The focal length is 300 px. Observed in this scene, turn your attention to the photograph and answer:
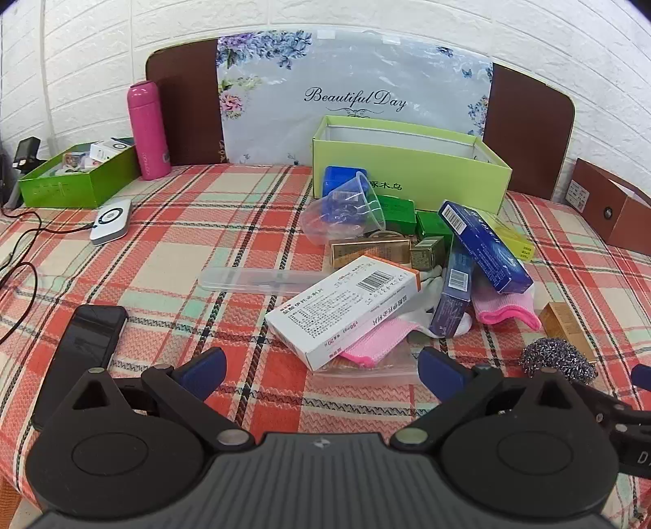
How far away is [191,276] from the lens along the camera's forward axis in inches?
11.79

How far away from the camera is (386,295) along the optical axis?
225 millimetres

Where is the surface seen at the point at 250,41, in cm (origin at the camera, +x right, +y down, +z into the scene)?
(-12.2, -40.2, 39.5)

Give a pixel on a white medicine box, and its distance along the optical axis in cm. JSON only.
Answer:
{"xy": [346, 305], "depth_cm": 22.6}

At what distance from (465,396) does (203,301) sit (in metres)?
0.25

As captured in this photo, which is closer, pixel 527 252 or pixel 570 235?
pixel 527 252

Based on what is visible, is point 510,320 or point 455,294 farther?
point 510,320

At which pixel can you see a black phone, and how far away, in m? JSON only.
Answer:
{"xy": [88, 346], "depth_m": 0.211}

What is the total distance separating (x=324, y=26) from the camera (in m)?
0.39

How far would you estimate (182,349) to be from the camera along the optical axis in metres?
0.23

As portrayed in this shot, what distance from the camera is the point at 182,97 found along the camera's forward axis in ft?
1.53

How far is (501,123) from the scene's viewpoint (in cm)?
43.9

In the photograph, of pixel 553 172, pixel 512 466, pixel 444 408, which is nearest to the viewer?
pixel 512 466

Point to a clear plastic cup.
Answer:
(346, 208)

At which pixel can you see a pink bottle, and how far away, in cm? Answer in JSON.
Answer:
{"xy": [149, 130], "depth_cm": 45.1}

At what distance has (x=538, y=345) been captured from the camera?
0.669 feet

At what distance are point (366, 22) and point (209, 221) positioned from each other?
0.42 meters

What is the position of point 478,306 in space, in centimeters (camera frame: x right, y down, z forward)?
(14.0, 2.8, 24.3)

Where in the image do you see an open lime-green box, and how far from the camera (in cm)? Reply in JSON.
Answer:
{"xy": [411, 171], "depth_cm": 37.2}

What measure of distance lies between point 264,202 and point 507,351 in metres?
0.35

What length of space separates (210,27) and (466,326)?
618 mm

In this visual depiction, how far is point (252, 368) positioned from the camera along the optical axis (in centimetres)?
22.2
